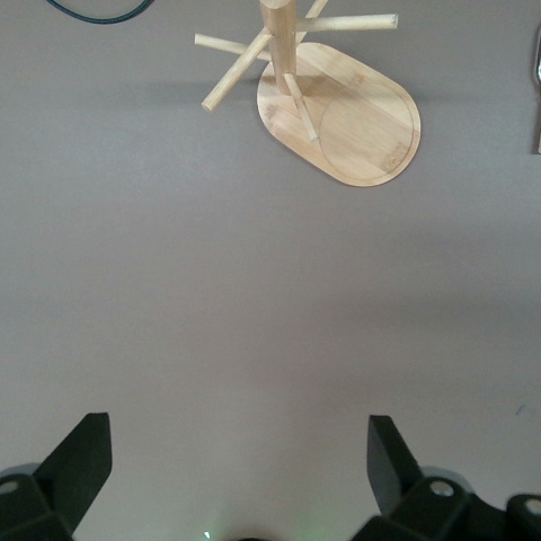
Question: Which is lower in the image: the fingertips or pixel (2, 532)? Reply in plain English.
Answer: Pixel (2, 532) is lower in the image.

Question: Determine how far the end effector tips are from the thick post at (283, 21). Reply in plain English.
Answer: Straight-line range from the fingertips to the thick post at (283, 21): 0.280 m.

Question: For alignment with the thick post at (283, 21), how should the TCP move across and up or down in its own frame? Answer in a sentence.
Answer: The sideways and vertical offset from the gripper's axis to the thick post at (283, 21) is 0.022 m right and 0.227 m up.

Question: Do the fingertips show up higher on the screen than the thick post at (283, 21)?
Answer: No.

